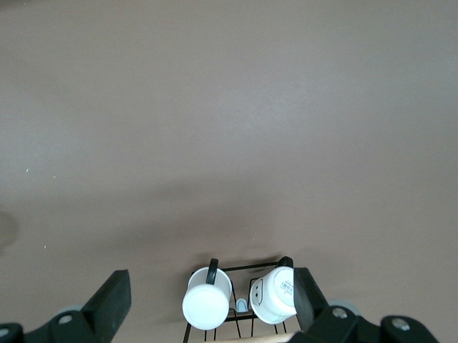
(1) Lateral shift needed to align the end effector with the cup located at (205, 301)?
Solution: 0.033 m left
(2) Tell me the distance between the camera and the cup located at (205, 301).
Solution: approximately 0.512 m
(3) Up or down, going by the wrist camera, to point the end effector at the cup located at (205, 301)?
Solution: down
